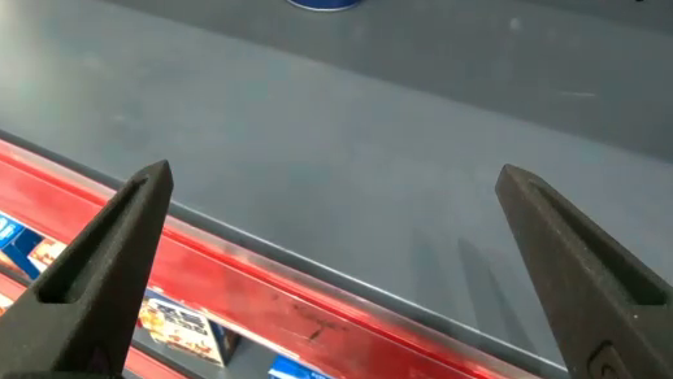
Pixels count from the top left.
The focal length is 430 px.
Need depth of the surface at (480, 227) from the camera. From the viewpoint of this photo, the surface at (480, 227) is 0.212 metres away.
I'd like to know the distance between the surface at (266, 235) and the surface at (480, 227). The distance separating the surface at (266, 235) and the surface at (480, 227) is roughly 0.104 metres.
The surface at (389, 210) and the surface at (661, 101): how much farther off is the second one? With the surface at (389, 210) set to zero depth, the surface at (661, 101) sits at 0.074 metres.
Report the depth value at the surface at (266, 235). From the lens, the surface at (266, 235) is about 0.202 metres away.
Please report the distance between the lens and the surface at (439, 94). The surface at (439, 94) has a depth from the camera of 0.280 metres.
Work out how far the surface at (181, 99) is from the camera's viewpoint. From where the picture was taken, the surface at (181, 99) is about 0.260 metres away.
